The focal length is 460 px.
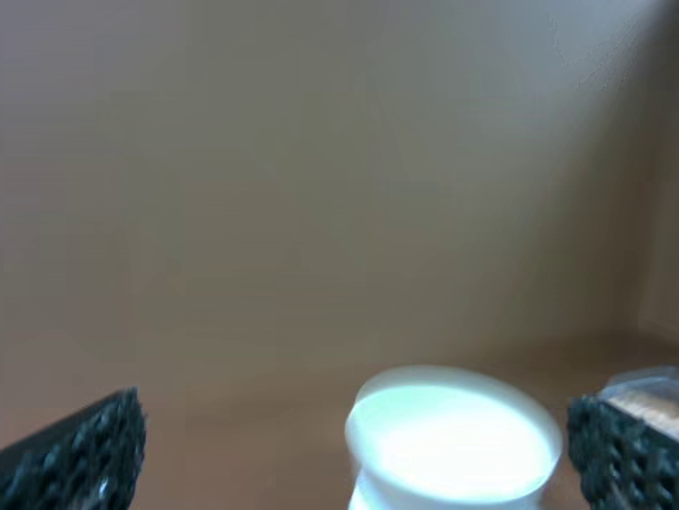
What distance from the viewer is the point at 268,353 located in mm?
664

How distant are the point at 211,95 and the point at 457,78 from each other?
0.37m

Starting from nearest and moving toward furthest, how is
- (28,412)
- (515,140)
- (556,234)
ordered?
(28,412), (515,140), (556,234)

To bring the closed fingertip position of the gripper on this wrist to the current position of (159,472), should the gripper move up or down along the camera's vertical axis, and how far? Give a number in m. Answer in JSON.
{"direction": "down", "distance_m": 0.179}

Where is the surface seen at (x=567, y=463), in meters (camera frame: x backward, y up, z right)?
(-0.488, -0.230, 0.252)

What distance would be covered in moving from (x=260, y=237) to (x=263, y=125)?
146mm

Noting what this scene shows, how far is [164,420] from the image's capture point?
21.57 inches

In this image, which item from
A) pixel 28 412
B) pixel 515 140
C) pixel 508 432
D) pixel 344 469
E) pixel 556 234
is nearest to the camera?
pixel 508 432

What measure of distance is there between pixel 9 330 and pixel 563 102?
88.5cm

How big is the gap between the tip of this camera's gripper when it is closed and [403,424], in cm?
37.0

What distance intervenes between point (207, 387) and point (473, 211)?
0.49 metres

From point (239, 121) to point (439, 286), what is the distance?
0.41 meters

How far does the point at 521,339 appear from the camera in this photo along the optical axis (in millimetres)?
866

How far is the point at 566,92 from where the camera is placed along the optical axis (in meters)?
0.79

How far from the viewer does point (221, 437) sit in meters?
0.52

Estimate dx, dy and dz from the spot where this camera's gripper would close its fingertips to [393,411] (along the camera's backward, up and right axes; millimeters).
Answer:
(-337, -114, 47)

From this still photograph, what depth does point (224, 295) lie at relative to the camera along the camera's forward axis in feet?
2.04

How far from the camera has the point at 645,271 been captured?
3.216ft

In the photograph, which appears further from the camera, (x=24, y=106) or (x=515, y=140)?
(x=515, y=140)

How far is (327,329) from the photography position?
2.277 ft

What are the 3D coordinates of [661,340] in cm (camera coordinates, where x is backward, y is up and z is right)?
(-89.6, -17.6, 66.1)

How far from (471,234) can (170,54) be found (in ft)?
1.69

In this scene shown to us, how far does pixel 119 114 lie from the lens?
532mm

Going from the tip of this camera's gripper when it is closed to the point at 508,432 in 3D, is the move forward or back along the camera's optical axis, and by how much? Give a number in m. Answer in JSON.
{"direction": "forward", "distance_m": 0.317}

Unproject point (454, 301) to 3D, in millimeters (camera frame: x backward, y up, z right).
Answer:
(-782, -79, 200)

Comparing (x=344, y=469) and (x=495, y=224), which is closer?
(x=344, y=469)

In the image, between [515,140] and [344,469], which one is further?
[515,140]
